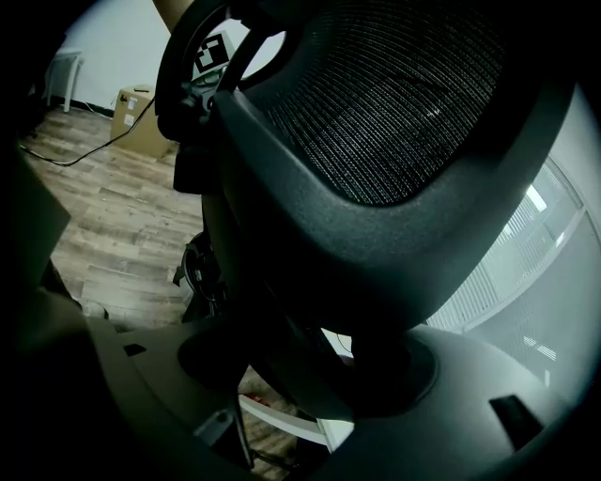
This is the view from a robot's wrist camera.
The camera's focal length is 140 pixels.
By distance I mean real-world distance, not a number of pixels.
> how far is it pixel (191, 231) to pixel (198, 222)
129 mm
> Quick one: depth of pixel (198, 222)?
1065 mm
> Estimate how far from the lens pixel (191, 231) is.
970 mm
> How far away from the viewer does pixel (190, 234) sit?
955 mm
